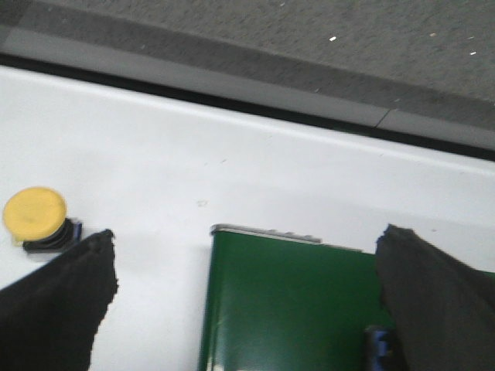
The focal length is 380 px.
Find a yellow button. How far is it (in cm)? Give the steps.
Pixel: (35, 212)
Edges: (34, 187), (34, 239)
Size in pixels = 239 − 187 = 52 px
Actual size ≈ 3.5 cm
Distance = focal length × actual size / size in pixels = 380 × 3.5 / 52 = 25.6 cm
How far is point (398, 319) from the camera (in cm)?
9.3
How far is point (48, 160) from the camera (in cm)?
34.2
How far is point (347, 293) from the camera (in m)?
0.264
